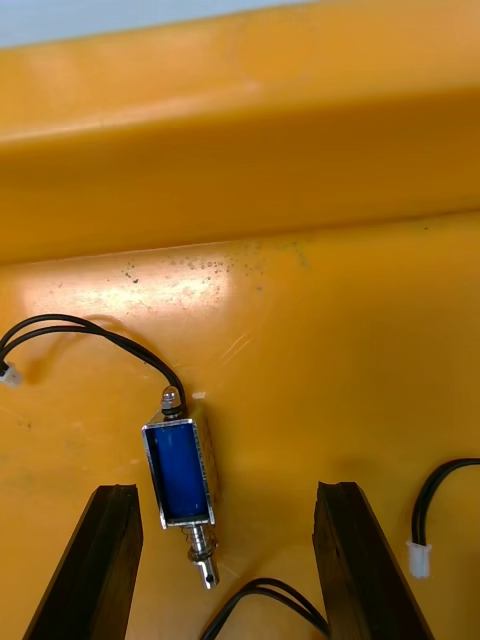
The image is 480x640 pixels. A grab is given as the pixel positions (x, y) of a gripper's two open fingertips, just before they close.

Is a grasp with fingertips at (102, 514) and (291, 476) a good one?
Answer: Yes

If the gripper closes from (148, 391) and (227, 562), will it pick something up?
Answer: No

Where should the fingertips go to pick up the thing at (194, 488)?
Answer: [[129, 494], [256, 469]]

